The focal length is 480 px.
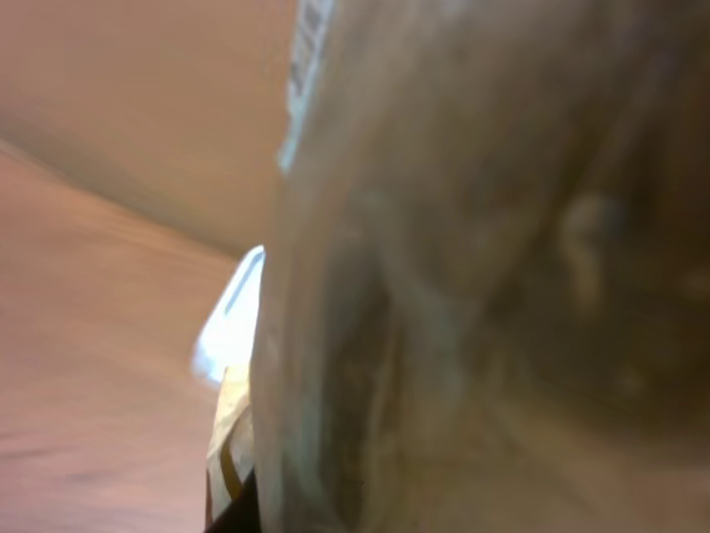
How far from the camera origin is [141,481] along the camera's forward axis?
1.254ft

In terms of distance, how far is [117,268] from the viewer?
496mm

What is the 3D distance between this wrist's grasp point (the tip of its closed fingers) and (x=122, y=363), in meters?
0.41

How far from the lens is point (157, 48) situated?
0.40 meters

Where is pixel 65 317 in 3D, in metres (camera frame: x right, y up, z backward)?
(-0.276, -0.049, -0.451)

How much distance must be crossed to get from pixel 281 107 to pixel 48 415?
32.5 cm

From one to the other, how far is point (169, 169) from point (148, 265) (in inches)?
4.12

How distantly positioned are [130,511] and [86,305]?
0.20 metres

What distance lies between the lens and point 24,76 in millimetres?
475

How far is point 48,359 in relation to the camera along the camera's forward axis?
422 mm

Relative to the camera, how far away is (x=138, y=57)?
1.361 ft

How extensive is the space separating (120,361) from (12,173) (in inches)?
11.04

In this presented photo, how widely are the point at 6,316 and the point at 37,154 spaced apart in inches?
8.69

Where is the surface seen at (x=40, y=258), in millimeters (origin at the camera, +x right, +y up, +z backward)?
(-322, 8, -481)

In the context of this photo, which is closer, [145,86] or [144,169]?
[145,86]

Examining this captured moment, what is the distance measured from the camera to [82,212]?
528mm

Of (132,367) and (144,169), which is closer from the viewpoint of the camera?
(132,367)

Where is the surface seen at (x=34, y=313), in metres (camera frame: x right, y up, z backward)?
(-0.303, -0.044, -0.445)

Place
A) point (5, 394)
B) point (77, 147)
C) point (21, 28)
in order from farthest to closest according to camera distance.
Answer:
point (77, 147)
point (21, 28)
point (5, 394)

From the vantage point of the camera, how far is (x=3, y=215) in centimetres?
50.0

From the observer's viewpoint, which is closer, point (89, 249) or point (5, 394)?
point (5, 394)

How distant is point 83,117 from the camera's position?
488mm

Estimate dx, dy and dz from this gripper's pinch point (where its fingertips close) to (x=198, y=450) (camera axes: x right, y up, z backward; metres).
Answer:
(-0.132, -0.124, -0.313)

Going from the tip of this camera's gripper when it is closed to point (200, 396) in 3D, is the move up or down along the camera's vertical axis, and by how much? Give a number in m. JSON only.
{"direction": "down", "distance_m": 0.084}

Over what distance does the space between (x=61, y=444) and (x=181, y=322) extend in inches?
5.71

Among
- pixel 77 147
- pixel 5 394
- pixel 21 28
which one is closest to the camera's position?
pixel 5 394
